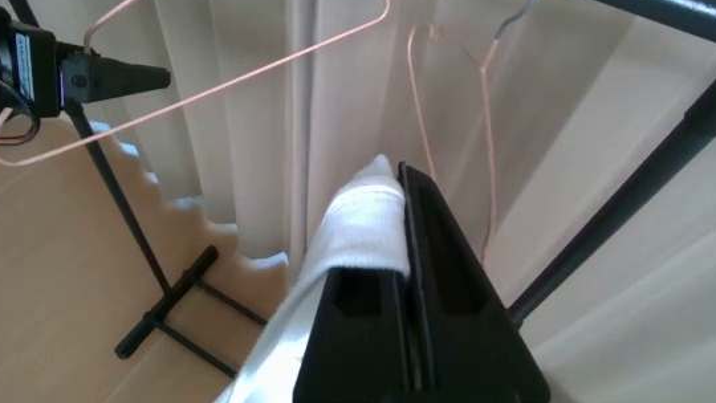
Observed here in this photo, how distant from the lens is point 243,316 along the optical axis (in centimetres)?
122.3

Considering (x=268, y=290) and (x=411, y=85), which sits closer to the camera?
(x=411, y=85)

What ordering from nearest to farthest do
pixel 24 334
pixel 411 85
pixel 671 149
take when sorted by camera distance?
pixel 671 149 < pixel 411 85 < pixel 24 334

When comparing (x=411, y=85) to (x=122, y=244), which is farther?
(x=122, y=244)

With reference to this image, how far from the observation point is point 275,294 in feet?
4.151

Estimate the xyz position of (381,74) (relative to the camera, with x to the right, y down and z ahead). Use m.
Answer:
(0.037, -0.200, 0.674)

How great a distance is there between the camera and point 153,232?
1.328 metres

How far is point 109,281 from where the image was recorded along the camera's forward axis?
121.8cm

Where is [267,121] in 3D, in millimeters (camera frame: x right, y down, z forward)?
(-178, -159, 845)

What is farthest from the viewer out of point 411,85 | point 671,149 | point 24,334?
point 24,334

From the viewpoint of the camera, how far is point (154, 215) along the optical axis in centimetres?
135.8

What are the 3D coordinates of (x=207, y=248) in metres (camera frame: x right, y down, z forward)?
(-0.459, 0.143, 1.313)

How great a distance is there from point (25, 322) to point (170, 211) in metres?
0.471

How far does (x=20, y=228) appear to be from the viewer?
1.268 meters

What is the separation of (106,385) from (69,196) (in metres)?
0.620

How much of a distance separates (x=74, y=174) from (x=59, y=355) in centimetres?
59.8

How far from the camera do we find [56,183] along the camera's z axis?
4.501 feet

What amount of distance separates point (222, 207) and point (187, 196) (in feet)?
0.598

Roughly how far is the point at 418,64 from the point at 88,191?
1221 millimetres

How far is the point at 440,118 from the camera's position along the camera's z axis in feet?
2.264

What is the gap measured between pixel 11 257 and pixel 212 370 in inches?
26.68

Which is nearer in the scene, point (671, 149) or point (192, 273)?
point (671, 149)

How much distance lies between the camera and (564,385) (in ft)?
3.230
